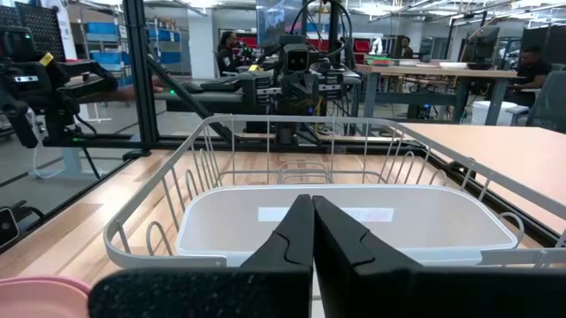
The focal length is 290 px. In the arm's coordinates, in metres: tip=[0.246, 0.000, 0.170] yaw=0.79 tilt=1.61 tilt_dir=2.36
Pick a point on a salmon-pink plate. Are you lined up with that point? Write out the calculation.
Salmon-pink plate: at (32, 299)
Spot straight below the gripper: below the image
Gap right in the image: about -0.240 m
Gap up in the image: about 0.109 m
Image right, in the arm's axes = (cos(yaw), sin(yaw)) = (cos(0.79), sin(0.79)) = (0.704, 0.710)
Image up, in the arm's axes = (-sin(yaw), cos(yaw)) = (-0.710, 0.704)
Move = gap right * image right + gap up * image up = -0.240 * (0.704, 0.710) + 0.109 * (-0.710, 0.704) = (-0.246, -0.094) m
Target = tip + move = (0.246, 0.000) + (-0.246, -0.094) = (0.000, -0.094) m
Distance to move = sqrt((-0.246)^2 + (-0.094)^2) = 0.263 m
Lined up (within 0.02 m)? 0.263 >= 0.02, so no
